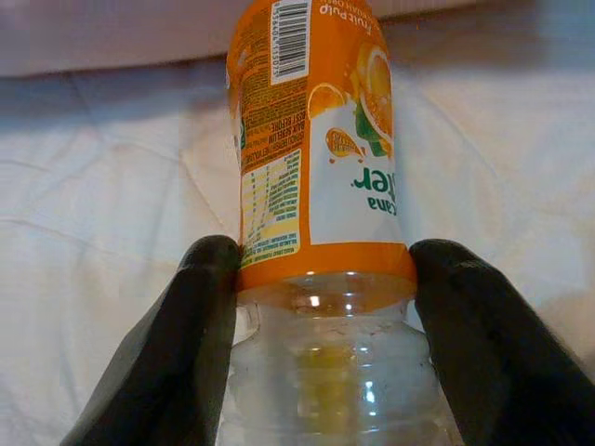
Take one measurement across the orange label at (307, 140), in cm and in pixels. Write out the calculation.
Actual size ~ 4.5 cm
Endpoints: (236, 145), (392, 136)
Apparent size = sqrt((392 - 236)**2 + (145 - 136)**2) = 156 px
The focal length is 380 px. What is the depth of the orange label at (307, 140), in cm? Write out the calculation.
Distance from the camera = focal length * actual size / apparent size = 380 * 4.5 / 156 = 11.0 cm
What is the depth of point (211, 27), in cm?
12.7
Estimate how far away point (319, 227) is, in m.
0.086
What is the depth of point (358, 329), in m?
0.087
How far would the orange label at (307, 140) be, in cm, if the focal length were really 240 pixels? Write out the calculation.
Distance from the camera = focal length * actual size / apparent size = 240 * 4.5 / 156 = 6.9 cm
